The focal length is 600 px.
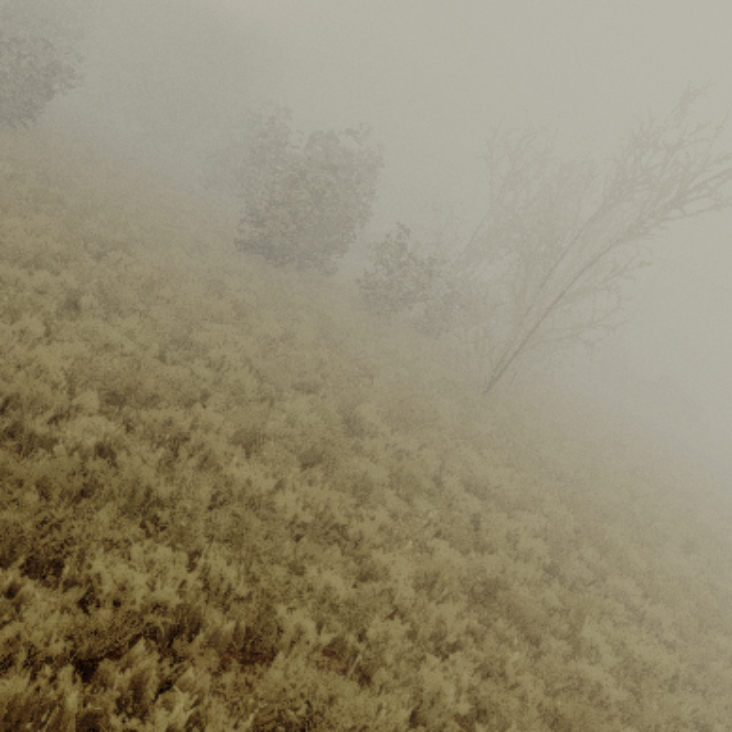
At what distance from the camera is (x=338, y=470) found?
872 centimetres

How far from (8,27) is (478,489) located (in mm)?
33457

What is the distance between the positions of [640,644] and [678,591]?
10.1ft

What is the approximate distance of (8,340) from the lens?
309 inches

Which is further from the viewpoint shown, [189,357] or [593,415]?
[593,415]

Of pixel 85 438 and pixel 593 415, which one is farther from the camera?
pixel 593 415

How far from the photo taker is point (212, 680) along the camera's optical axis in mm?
5078

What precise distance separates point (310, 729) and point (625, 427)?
26118 mm

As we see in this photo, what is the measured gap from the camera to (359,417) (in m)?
12.0

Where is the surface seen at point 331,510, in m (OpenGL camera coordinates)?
(-0.40, -1.72, -7.54)

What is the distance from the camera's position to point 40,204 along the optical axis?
51.4 feet

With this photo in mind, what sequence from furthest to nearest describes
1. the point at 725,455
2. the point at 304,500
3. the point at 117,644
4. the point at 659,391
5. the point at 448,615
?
the point at 659,391 → the point at 725,455 → the point at 304,500 → the point at 448,615 → the point at 117,644

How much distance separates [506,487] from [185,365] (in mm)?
6158

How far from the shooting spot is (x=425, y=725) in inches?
220

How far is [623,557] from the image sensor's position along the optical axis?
1121 cm

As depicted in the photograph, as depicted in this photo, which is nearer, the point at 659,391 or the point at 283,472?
the point at 283,472

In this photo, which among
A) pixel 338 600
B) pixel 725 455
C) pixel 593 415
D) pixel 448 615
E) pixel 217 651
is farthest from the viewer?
pixel 725 455

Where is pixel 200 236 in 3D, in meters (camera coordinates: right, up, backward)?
(-6.01, 4.83, -22.22)

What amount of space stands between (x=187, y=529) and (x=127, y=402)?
2613mm

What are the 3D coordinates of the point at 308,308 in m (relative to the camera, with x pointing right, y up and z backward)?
(-1.82, 1.94, -19.65)

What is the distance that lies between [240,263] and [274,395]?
11158 millimetres

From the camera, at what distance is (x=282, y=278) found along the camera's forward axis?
70.8ft
